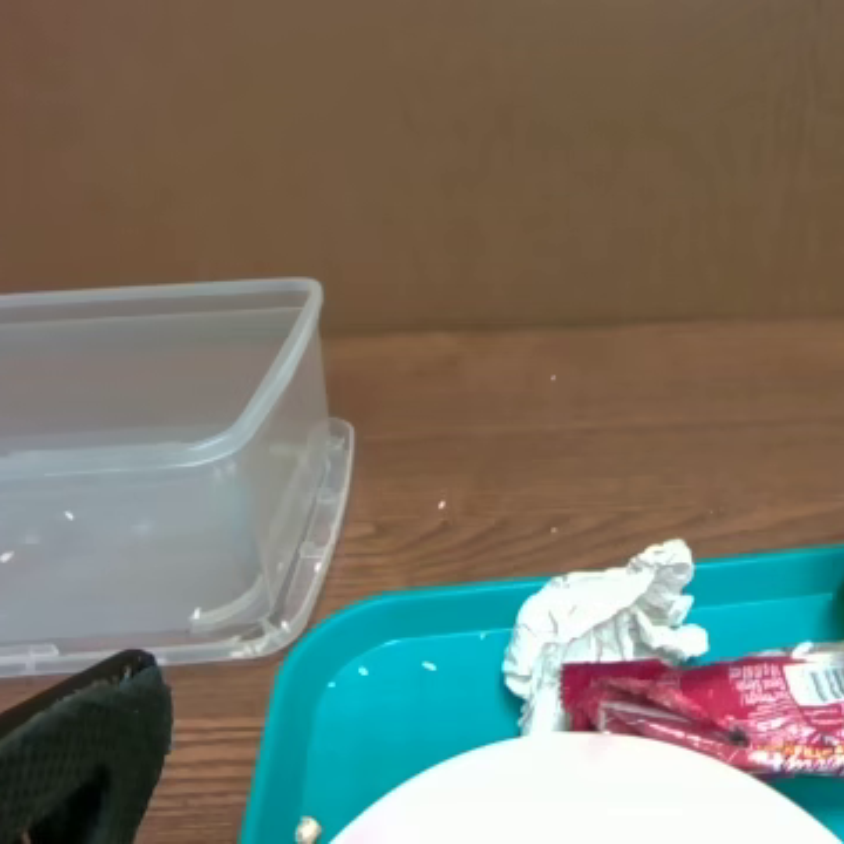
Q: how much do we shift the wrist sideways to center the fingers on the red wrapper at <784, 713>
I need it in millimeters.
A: Something like 91 mm right.
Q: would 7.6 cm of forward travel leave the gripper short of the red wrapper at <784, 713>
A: Yes.
